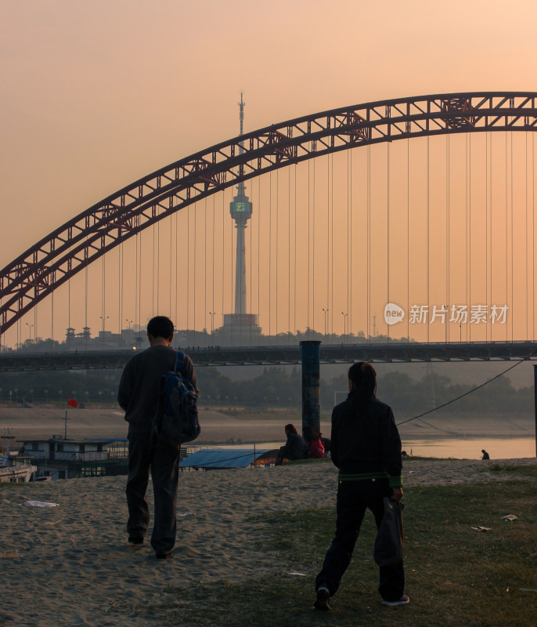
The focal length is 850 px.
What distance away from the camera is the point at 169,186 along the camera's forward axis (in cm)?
5381

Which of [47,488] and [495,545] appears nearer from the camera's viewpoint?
[495,545]

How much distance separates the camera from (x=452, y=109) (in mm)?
49812

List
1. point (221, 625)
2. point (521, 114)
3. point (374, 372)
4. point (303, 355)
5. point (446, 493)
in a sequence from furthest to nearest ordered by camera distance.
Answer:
1. point (521, 114)
2. point (303, 355)
3. point (446, 493)
4. point (374, 372)
5. point (221, 625)

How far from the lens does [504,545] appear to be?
24.4 feet

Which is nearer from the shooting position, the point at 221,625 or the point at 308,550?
the point at 221,625

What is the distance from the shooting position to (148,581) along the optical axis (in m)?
6.09

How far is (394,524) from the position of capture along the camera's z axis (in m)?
5.68

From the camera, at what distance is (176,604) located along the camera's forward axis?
551 centimetres

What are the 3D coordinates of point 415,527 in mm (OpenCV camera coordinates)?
(1446, 2110, 8328)

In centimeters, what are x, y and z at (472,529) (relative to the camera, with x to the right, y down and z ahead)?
(200, 212, 830)

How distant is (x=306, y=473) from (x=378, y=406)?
26.0ft

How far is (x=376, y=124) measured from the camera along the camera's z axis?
50.2 m

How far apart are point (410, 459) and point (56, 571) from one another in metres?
11.4

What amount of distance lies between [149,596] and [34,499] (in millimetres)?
5072

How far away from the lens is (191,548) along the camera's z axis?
714cm

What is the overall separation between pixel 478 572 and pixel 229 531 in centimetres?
261

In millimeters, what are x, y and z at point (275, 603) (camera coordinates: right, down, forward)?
(44, 1905, 5566)

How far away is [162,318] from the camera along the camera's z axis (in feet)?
23.9

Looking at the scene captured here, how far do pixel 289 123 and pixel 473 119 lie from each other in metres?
11.0

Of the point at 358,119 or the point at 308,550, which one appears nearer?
the point at 308,550

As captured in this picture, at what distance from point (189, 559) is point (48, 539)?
4.75 ft

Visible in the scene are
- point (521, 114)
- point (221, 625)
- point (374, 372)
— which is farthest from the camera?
point (521, 114)
